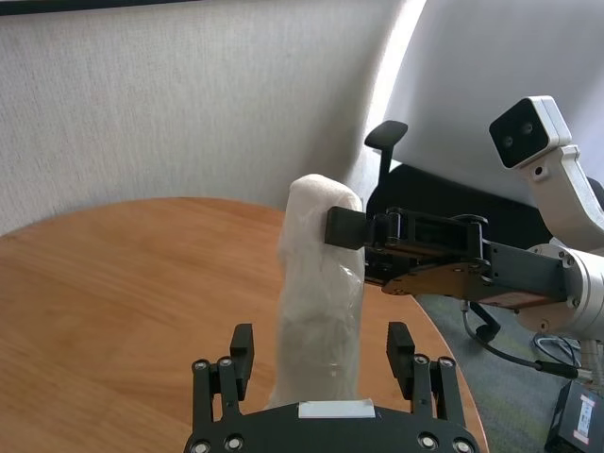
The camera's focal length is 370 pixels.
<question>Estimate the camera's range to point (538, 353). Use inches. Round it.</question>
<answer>52 in or so.</answer>
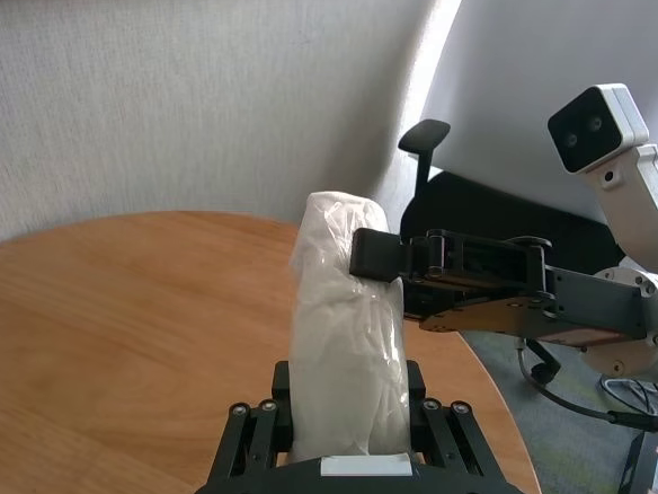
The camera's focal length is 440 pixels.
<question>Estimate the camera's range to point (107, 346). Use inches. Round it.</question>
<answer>15 in or so.</answer>
